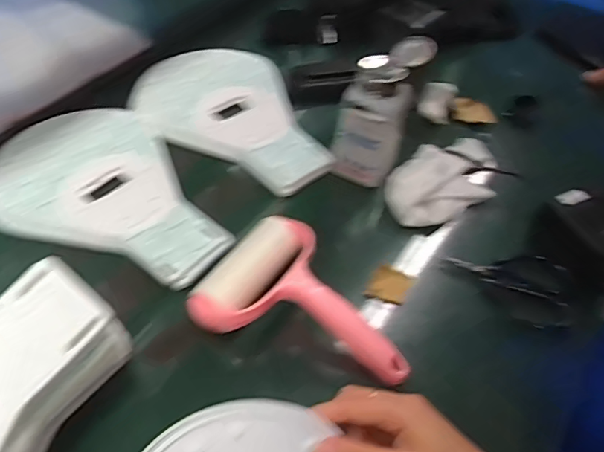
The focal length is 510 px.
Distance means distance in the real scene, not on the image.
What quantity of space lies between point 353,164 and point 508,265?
0.584ft

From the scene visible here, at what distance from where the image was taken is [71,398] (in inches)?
14.10

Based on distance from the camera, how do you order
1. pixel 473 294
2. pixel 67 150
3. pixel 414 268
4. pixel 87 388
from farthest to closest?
pixel 414 268 > pixel 67 150 > pixel 473 294 > pixel 87 388

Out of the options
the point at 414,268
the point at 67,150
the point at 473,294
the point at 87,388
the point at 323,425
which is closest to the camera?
the point at 323,425

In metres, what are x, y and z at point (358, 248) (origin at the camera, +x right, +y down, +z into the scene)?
(0.072, 0.029, 0.659)

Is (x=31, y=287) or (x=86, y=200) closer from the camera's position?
(x=31, y=287)

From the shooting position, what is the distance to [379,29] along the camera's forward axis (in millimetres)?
551

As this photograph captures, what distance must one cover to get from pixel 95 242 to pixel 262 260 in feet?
0.55

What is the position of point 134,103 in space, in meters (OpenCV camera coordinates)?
(-0.197, -0.144, 0.604)

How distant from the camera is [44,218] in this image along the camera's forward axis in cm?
49.4

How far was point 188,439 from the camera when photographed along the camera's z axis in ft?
1.04

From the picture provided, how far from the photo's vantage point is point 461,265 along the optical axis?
483 mm

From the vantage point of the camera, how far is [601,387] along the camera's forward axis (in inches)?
21.63

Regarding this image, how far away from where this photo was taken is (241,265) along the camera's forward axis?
42.5 cm

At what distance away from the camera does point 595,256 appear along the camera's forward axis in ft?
1.55

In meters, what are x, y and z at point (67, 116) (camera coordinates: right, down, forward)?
(-0.259, -0.121, 0.567)

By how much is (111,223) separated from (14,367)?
191mm

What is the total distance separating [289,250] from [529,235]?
0.788ft

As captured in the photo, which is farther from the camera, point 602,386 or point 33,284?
point 602,386

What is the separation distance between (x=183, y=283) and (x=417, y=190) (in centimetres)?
24.8

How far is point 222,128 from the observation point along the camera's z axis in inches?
22.80

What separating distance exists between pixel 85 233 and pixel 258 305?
19.5 cm

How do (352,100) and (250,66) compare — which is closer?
(352,100)
